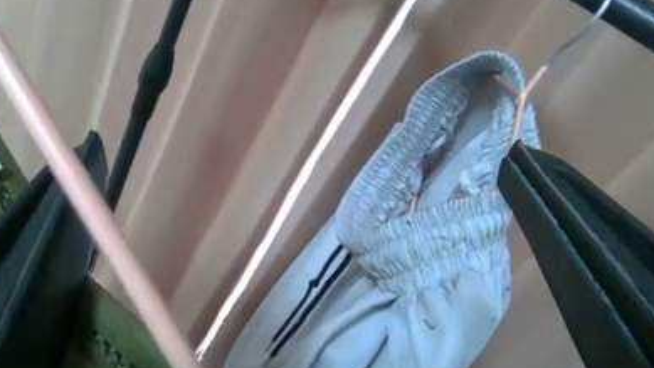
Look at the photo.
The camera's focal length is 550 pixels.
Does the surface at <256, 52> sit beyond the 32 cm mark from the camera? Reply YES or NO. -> YES
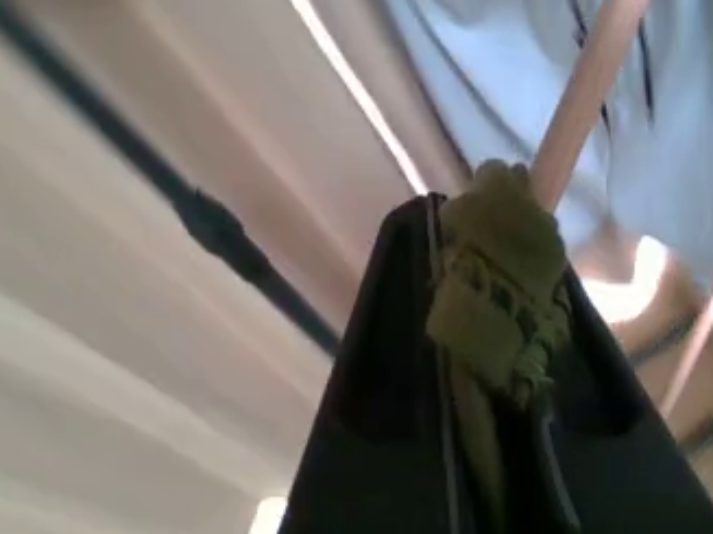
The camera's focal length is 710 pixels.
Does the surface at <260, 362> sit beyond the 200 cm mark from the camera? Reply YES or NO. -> NO
